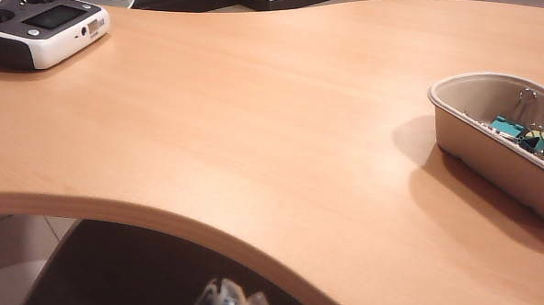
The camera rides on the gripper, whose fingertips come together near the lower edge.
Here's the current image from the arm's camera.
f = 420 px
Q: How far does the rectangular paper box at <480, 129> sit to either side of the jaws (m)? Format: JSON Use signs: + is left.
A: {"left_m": -0.176}
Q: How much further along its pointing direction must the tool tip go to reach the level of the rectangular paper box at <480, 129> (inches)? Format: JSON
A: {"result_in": 8.6}
